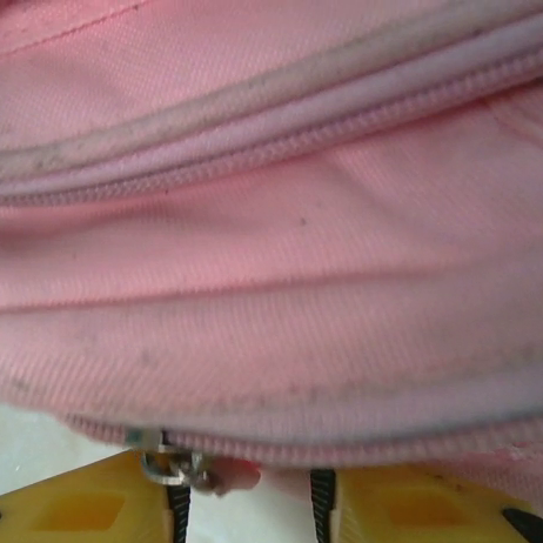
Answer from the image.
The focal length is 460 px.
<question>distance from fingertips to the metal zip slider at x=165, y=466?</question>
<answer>0.9 in</answer>
